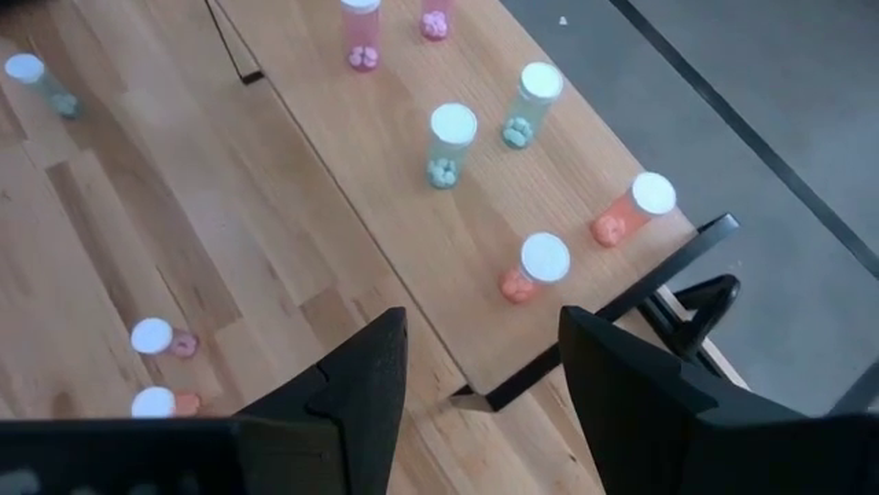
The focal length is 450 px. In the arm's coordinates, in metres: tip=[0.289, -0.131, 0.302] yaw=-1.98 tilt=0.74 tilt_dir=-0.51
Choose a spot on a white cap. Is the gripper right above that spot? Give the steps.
White cap: pixel (544, 249)
Spot straight below the gripper: (427, 394)
Offset right in the image ~ 0.049 m
Offset up in the image ~ 0.062 m
Image right, in the arm's axes = (cos(yaw), sin(yaw)) = (cos(-1.98), sin(-1.98)) = (-0.398, -0.917)
Image up, in the arm's axes = (-sin(yaw), cos(yaw)) = (0.917, -0.398)
Move = offset right * image right + offset up * image up = 0.049 * (-0.398, -0.917) + 0.062 * (0.917, -0.398) = (0.037, -0.070) m
New position = tip + move = (0.289, -0.131) + (0.037, -0.070) = (0.326, -0.201) m
Length of the move = sqrt(0.037**2 + (-0.070)**2) = 0.079 m
Lined up (within 0.02 m)? 0.079 >= 0.02, so no
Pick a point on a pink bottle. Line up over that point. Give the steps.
Pink bottle: pixel (648, 200)
Spot straight below the gripper: (427, 394)
Offset right in the image ~ 0.113 m
Offset up in the image ~ 0.095 m
Image right, in the arm's axes = (cos(yaw), sin(yaw)) = (cos(-1.98), sin(-1.98)) = (-0.398, -0.917)
Image up, in the arm's axes = (-sin(yaw), cos(yaw)) = (0.917, -0.398)
Move = offset right * image right + offset up * image up = 0.113 * (-0.398, -0.917) + 0.095 * (0.917, -0.398) = (0.042, -0.141) m
New position = tip + move = (0.289, -0.131) + (0.042, -0.141) = (0.331, -0.272) m
Length of the move = sqrt(0.042**2 + (-0.141)**2) = 0.147 m
Already lined up (within 0.02 m)? 0.147 >= 0.02, so no
